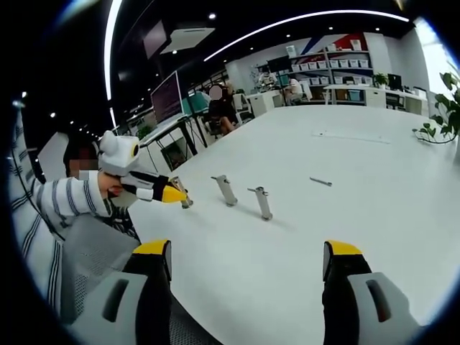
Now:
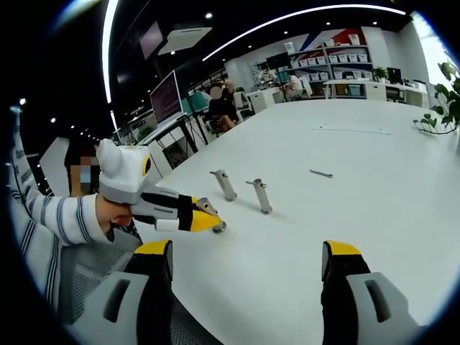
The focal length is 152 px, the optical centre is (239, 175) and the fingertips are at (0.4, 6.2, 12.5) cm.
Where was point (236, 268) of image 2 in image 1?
[236, 272]
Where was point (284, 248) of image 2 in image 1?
[285, 254]
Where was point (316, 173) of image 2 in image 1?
[315, 181]
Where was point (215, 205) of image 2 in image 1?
[217, 211]
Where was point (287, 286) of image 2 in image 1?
[287, 290]
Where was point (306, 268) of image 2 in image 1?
[306, 273]
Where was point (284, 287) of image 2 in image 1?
[284, 291]
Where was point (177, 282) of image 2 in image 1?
[176, 283]
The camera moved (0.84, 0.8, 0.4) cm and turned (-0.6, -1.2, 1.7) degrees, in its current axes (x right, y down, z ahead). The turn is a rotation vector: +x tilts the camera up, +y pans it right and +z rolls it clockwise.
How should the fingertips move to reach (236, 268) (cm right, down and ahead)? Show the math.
Same point in image 1: (236, 272)
Lens distortion: too large to triangulate
Estimated depth ≈ 17.9 cm
Right of the camera ≈ -0.5 cm
Down from the camera ≈ 12.6 cm
Offset = (right, down, depth) − fingertips = (-0.5, 12.6, 17.9) − (0.4, 6.2, 12.5) = (-0.9, 6.4, 5.4) cm
Between the fingers? no
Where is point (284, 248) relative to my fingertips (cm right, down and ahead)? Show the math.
Same point in image 1: (285, 254)
Lens distortion: too large to triangulate
Estimated depth ≈ 18.1 cm
Right of the camera ≈ 6.1 cm
Down from the camera ≈ 9.8 cm
Offset = (right, down, depth) − fingertips = (6.1, 9.8, 18.1) − (0.4, 6.2, 12.5) = (5.7, 3.6, 5.6) cm
Between the fingers? no
